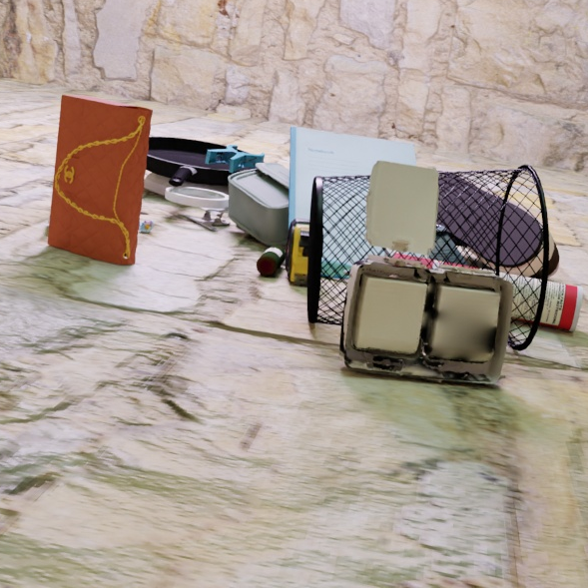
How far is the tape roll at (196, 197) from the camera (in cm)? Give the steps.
Opposite edges: (165, 190), (228, 203)
True size across the view ≈ 9.3 cm
Apparent size = √((228 − 165)² + (203 − 190)²) = 64 px
Focal length ≈ 920 px
Depth = focal length × true size / apparent size = 920 × 9.3 / 64 = 133.7 cm
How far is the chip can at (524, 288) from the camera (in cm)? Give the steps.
Opposite edges: (397, 257), (583, 296)
True size across the view ≈ 21.5 cm
Apparent size = √((583 − 397)² + (296 − 257)²) = 190 px
Depth = focal length × true size / apparent size = 920 × 21.5 / 190 = 104.1 cm
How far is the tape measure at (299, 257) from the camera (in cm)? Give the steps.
Opposite edges: (299, 221), (295, 286)
True size across the view ≈ 7.5 cm
Apparent size = √((299 − 295)² + (286 − 221)²) = 65 px
Depth = focal length × true size / apparent size = 920 × 7.5 / 65 = 106.2 cm
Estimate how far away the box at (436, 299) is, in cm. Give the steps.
Opposite edges: (426, 167), (426, 378)
True size across the view ≈ 18.4 cm
Apparent size = 378 − 167 = 211 px
Depth = focal length × true size / apparent size = 920 × 18.4 / 211 = 80.2 cm
